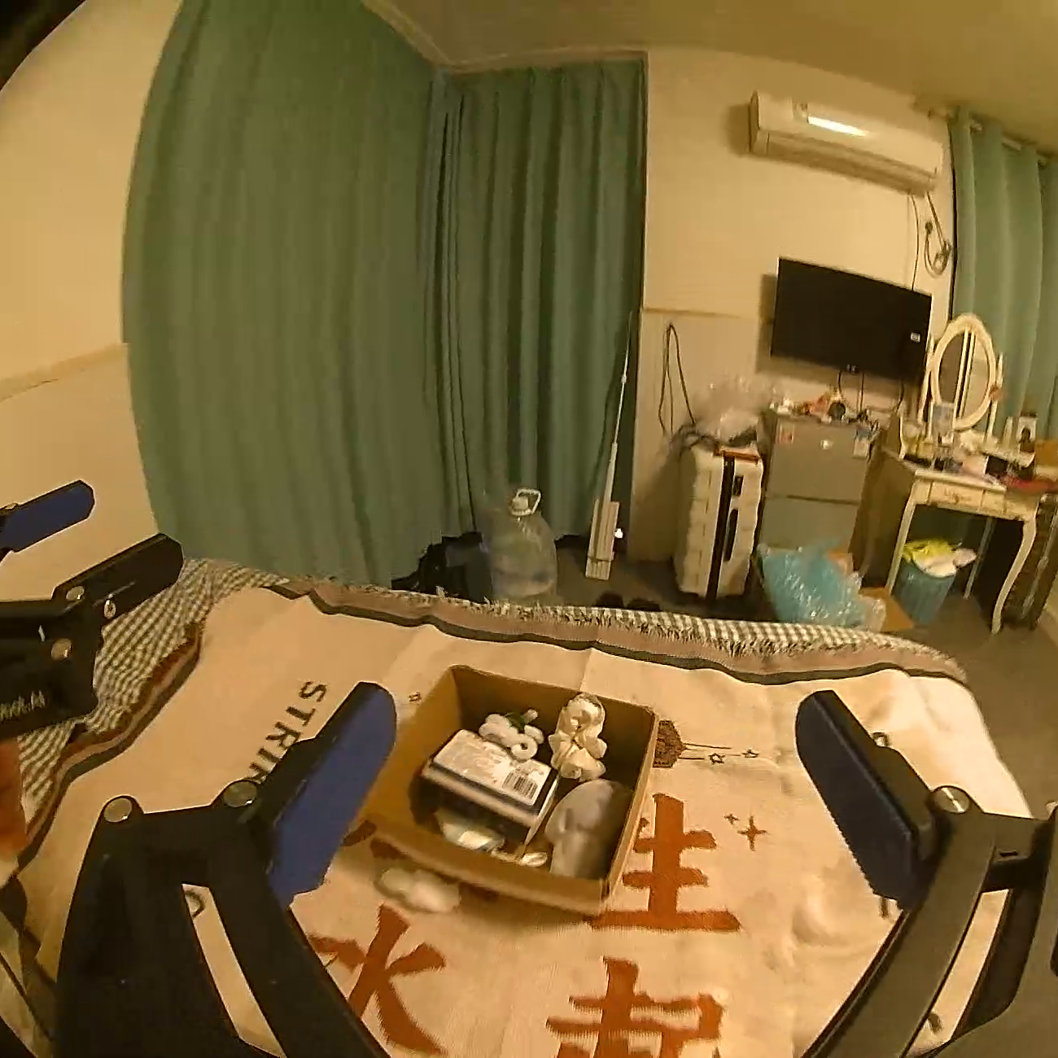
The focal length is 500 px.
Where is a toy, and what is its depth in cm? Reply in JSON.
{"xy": [505, 729], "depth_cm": 46.9}
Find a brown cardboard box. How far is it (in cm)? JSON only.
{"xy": [465, 696], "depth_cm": 50.6}
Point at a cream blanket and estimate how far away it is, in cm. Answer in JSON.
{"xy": [745, 924], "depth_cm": 34.8}
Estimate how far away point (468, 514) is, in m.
2.43
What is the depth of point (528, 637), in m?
0.69
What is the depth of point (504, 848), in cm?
41.3
